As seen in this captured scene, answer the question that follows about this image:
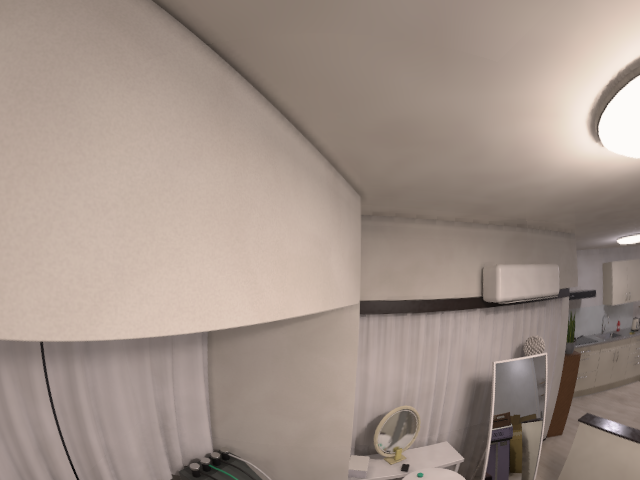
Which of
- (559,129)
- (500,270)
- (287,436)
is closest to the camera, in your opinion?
(559,129)

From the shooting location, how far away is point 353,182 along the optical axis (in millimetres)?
1148

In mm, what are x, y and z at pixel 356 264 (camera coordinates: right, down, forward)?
(170, 114, 1214)

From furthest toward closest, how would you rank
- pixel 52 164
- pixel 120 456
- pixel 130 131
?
pixel 120 456
pixel 130 131
pixel 52 164

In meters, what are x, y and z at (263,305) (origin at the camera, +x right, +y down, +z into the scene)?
(-0.125, 0.145, 0.563)

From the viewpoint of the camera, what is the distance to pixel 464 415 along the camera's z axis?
1.54m

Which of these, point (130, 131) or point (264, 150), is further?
point (264, 150)

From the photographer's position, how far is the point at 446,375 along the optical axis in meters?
1.58

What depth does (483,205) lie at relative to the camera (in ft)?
4.35

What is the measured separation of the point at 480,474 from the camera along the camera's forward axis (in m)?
1.43

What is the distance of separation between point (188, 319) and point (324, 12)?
567 millimetres

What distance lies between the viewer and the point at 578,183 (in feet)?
2.69

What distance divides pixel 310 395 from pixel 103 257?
119.8 centimetres

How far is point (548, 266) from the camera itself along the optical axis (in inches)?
59.18

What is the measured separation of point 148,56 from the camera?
28.2cm

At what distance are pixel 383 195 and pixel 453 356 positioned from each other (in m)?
1.31

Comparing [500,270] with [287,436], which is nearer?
[287,436]

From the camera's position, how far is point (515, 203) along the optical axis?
1.23m

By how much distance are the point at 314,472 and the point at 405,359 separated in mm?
945

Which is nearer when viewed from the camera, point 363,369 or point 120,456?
point 120,456

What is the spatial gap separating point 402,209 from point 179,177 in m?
1.36

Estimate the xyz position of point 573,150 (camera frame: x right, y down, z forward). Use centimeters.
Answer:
(91.4, -32.3, 59.4)

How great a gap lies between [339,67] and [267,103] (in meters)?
0.21
